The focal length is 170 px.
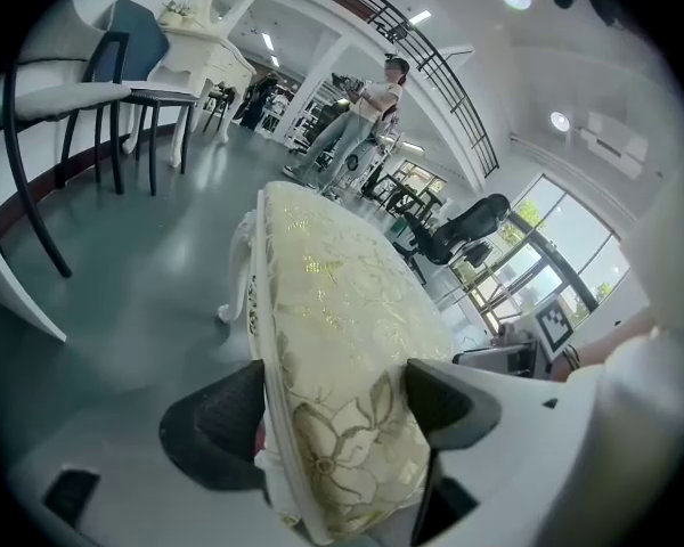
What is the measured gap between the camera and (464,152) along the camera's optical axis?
10.935ft

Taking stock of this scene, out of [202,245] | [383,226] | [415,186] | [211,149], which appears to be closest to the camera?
[202,245]

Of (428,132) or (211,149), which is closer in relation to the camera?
(211,149)

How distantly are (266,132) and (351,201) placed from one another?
2.42 meters

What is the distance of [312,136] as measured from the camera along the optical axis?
2418 mm

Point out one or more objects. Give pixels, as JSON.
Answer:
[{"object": "cushion", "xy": [339, 324]}]

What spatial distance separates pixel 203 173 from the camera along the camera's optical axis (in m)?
0.79

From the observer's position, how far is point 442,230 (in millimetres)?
1382

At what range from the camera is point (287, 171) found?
1.56 meters

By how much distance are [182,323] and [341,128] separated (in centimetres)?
188.9

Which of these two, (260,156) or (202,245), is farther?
(260,156)

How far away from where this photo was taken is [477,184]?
13.346ft

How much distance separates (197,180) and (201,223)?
41.9cm

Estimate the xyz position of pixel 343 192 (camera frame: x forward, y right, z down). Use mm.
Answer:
(2795, 34, -1405)

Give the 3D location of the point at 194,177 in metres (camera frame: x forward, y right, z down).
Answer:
(0.721, -0.844, -0.561)

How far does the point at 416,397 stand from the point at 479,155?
598.7 cm

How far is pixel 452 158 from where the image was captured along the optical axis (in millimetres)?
3795

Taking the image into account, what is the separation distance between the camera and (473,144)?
10.704 ft
